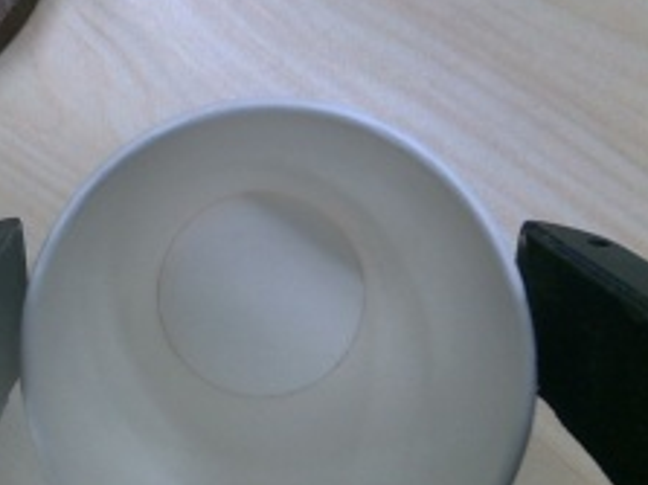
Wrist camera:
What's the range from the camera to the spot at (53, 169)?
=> The camera is 0.157 m from the spot at (53, 169).
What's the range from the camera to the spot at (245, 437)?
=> The camera is 0.133 m from the spot at (245, 437).
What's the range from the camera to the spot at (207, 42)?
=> The camera is 0.161 m from the spot at (207, 42).
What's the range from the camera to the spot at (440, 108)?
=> The camera is 0.168 m from the spot at (440, 108).
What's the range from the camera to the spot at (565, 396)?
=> The camera is 0.094 m from the spot at (565, 396).
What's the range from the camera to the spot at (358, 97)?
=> The camera is 0.166 m from the spot at (358, 97).
